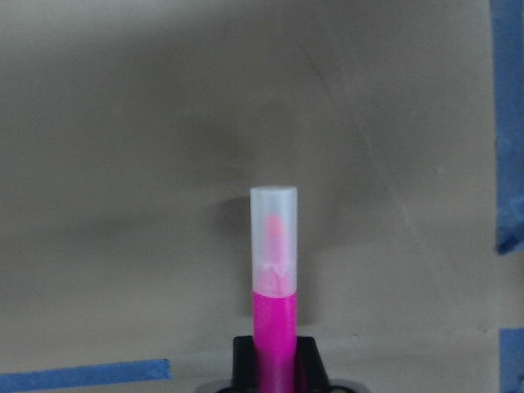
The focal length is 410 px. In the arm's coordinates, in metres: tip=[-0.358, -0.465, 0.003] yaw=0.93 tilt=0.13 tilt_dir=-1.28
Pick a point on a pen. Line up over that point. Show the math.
Pen: pixel (273, 203)
Spot straight below the gripper: (273, 362)
Offset right in the picture ~ 0.001 m
Offset up in the picture ~ 0.064 m
Picture right, in the arm's axes = (cos(yaw), sin(yaw)) = (cos(0.93), sin(0.93)) = (0.598, 0.802)
Picture up, in the arm's axes = (-sin(yaw), cos(yaw)) = (-0.802, 0.598)
Move = offset right * picture right + offset up * picture up = 0.001 * (0.598, 0.802) + 0.064 * (-0.802, 0.598) = (-0.051, 0.039) m
Goal = tip + move = (-0.358, -0.465) + (-0.051, 0.039) = (-0.409, -0.426) m
Length of the move = sqrt((-0.051)**2 + 0.039**2) = 0.064 m
Lined up before the move (within 0.02 m)? 0.064 >= 0.02, so no
